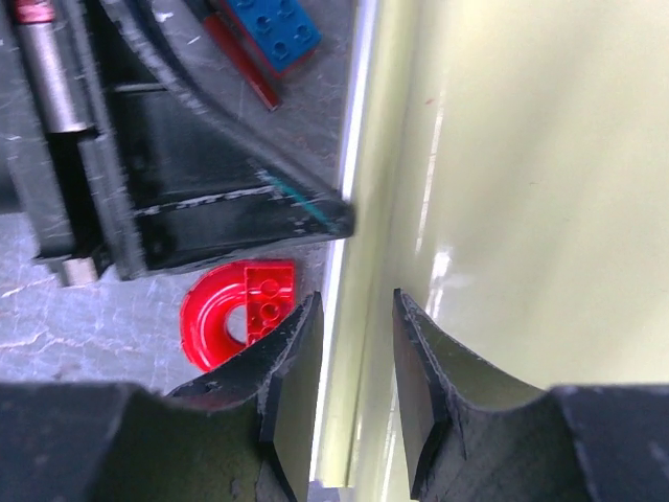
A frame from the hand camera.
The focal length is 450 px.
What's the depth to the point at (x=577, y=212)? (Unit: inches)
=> 6.3
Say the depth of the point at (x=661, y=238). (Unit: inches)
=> 6.4
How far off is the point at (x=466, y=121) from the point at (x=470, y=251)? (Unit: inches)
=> 1.8
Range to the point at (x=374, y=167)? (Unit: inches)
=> 6.5
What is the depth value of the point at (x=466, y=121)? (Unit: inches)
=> 5.9
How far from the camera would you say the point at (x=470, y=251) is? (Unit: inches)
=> 6.2
